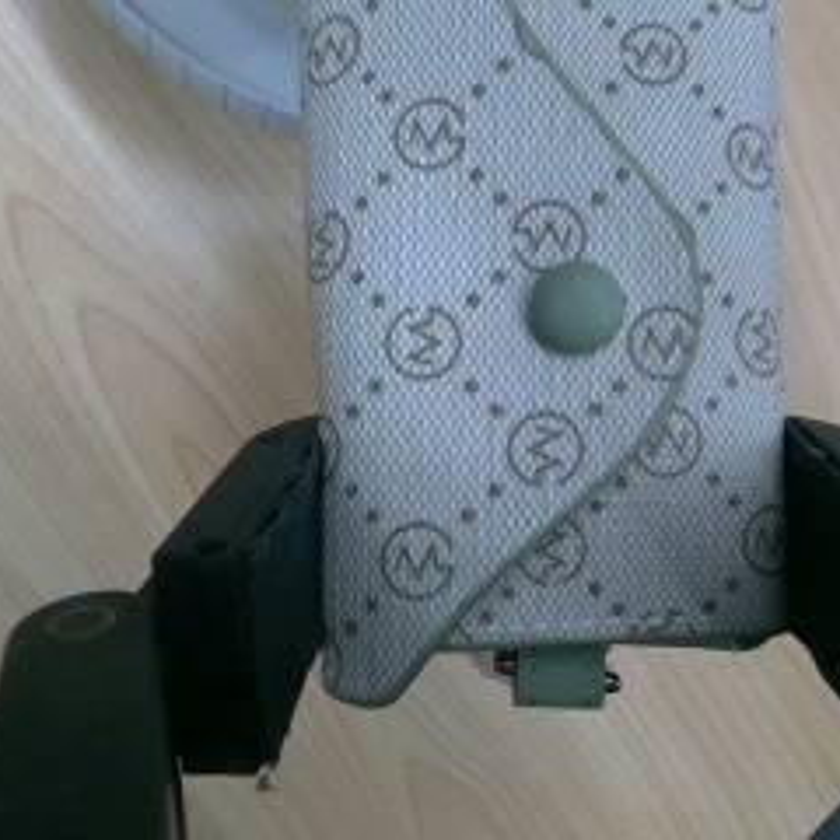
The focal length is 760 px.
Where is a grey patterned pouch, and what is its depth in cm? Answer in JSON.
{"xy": [547, 330], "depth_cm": 8.1}
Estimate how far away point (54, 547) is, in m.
0.179
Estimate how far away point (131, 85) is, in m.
0.185
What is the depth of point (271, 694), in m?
0.070
